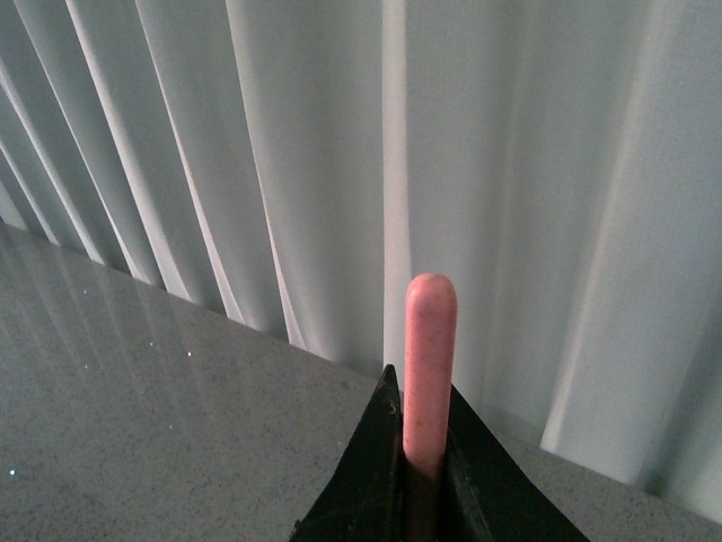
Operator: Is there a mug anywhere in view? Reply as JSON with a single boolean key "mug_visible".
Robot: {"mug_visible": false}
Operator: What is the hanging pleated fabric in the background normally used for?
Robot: Blocking light or giving privacy
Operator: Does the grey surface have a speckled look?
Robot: Yes, it does
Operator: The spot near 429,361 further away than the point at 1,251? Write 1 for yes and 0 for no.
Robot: 0
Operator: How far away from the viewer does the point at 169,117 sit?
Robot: Approx. 55.4 centimetres
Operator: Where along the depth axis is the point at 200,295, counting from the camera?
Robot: Approx. 73.9 centimetres
